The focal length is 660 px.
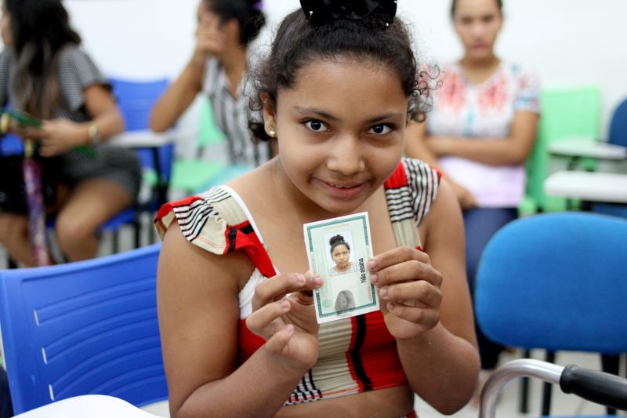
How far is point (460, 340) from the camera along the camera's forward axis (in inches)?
54.5

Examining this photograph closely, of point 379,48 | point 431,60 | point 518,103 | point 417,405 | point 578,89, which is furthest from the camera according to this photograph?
point 578,89

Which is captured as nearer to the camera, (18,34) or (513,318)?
(513,318)

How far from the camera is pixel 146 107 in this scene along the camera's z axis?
4.56 m

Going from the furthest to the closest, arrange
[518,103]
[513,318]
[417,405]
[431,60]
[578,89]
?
[578,89]
[518,103]
[417,405]
[513,318]
[431,60]

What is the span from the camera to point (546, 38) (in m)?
4.91

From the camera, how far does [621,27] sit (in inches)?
185

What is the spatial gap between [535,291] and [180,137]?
2.55 meters

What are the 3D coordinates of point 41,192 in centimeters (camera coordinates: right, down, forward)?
(-138, -8, 335)

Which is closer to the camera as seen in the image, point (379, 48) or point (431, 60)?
point (379, 48)

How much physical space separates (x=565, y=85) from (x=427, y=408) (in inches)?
121

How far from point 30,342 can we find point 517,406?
7.02ft

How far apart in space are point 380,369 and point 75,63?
2.74 metres

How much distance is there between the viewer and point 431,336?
4.19 feet

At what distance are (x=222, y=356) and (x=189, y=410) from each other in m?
0.12

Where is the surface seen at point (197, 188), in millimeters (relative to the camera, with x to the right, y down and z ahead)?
(-708, -125, 4047)

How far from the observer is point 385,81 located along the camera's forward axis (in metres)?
1.18

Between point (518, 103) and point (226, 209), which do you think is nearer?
point (226, 209)

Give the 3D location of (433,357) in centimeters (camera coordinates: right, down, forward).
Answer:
(24, 29, 131)

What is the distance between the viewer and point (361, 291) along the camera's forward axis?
46.2 inches

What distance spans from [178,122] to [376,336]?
10.3 ft

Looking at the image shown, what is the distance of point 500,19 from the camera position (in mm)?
3441

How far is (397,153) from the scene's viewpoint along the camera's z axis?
4.05ft
